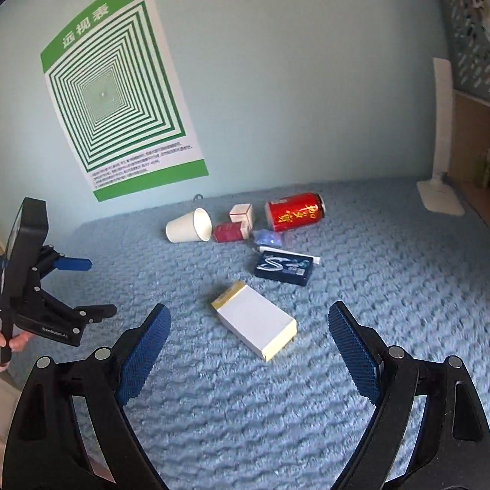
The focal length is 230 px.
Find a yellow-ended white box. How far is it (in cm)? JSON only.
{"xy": [261, 325], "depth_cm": 28.2}
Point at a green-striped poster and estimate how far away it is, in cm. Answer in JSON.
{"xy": [111, 77], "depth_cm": 43.3}
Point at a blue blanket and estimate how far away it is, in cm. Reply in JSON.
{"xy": [218, 417], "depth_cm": 22.8}
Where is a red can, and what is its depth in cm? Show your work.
Pixel: (299, 210)
Edge pixels: (291, 196), (299, 226)
Size in pixels = √((299 - 291)² + (226 - 196)²) = 31 px
Actual size ≈ 6.1 cm
Distance = focal length · actual size / size in pixels = 230 · 6.1 / 31 = 45.3 cm
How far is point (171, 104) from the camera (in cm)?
49.4
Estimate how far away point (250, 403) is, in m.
0.236
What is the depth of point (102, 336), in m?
0.360
